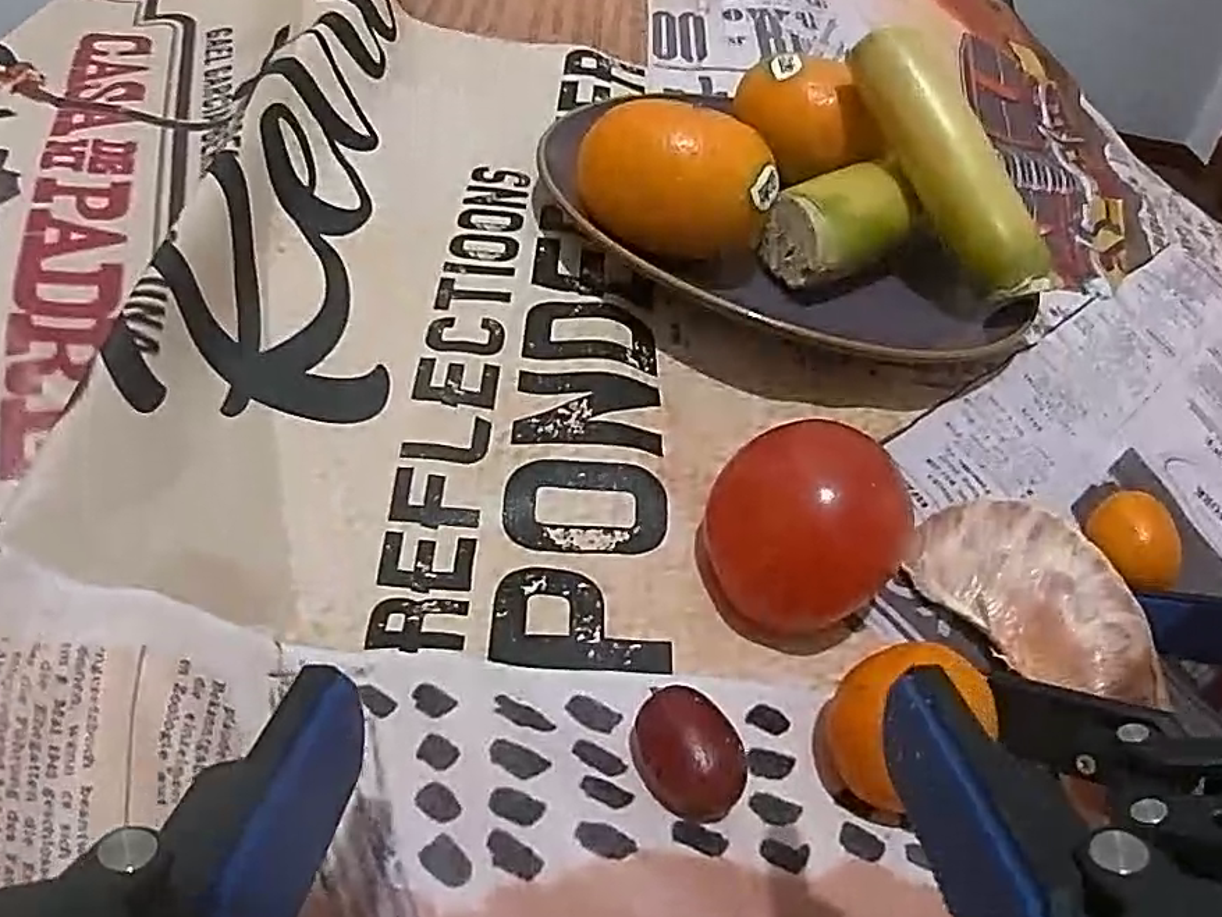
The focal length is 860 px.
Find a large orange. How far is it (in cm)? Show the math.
Location: (682, 182)
Edges: (579, 154), (769, 206)
Size in the image = √((769 - 579)² + (206 - 154)²) = 197 px
Real size ≈ 6.0 cm
Distance from the camera = focal length × real size / size in the image = 860 × 6.0 / 197 = 26.2 cm
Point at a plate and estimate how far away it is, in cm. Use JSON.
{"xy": [906, 313], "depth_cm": 29.1}
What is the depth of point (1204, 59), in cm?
165.3
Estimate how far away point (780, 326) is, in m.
0.237
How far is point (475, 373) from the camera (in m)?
0.238
